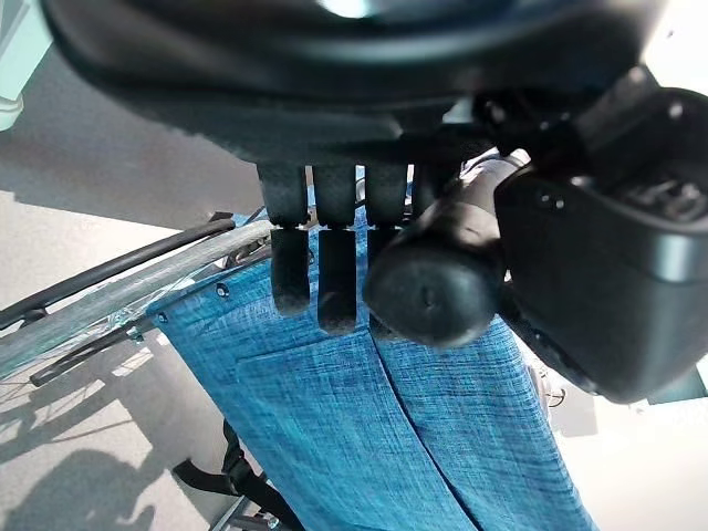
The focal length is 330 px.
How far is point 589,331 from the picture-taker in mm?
64

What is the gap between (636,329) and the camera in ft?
0.183

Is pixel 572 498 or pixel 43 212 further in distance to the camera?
pixel 43 212

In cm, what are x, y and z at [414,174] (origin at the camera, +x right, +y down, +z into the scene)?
(1.4, -3.3, 10.6)

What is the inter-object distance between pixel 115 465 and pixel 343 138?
2.888 ft

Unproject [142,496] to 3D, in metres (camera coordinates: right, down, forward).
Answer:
(-0.465, 0.446, 0.681)

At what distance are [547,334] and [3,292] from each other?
882mm

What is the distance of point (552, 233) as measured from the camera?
0.060 metres

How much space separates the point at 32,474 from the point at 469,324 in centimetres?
84.3

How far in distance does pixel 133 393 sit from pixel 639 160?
0.914m

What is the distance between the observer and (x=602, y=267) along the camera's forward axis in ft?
0.181

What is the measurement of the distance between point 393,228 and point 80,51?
3.31 inches

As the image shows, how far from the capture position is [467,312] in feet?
0.226

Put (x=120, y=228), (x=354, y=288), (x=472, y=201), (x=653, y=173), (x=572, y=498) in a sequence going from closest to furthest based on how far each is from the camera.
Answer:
(x=653, y=173) → (x=472, y=201) → (x=354, y=288) → (x=572, y=498) → (x=120, y=228)

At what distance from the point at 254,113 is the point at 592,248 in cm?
5.8

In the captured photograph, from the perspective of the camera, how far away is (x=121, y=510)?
645 mm

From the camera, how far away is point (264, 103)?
0.050 m

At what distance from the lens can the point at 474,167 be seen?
9.4 centimetres

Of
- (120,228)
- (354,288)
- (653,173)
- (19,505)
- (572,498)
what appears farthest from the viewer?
(120,228)

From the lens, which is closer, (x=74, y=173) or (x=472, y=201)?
(x=472, y=201)

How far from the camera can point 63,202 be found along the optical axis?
0.697 metres

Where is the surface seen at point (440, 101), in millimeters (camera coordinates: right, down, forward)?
(11, -28, 53)

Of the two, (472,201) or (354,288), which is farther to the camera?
(354,288)
